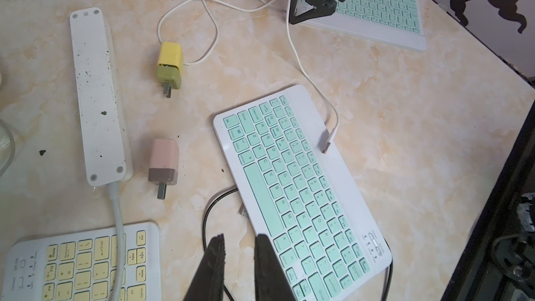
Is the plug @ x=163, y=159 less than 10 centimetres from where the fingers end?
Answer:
No.
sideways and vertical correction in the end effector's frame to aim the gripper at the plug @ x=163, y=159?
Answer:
Left: 7.9 centimetres; down: 5.1 centimetres.
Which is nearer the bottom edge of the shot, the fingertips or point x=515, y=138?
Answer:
The fingertips.
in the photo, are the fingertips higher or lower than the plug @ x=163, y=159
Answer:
Lower.
